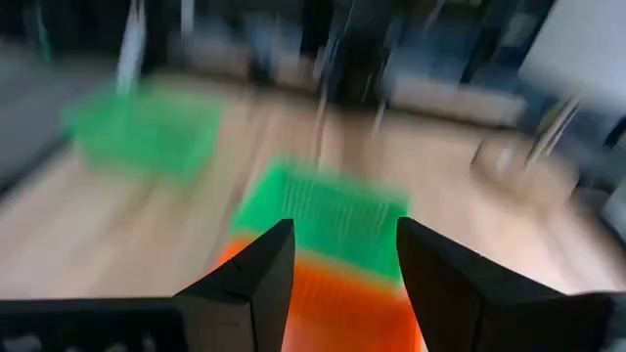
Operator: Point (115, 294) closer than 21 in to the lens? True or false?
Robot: true
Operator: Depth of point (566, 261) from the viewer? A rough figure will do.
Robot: around 15 in
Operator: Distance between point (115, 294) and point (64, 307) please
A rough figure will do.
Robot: around 11 in
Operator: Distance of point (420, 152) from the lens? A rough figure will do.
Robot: around 20 in
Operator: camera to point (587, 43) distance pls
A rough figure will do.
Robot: around 13 in
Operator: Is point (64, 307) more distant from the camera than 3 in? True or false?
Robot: false
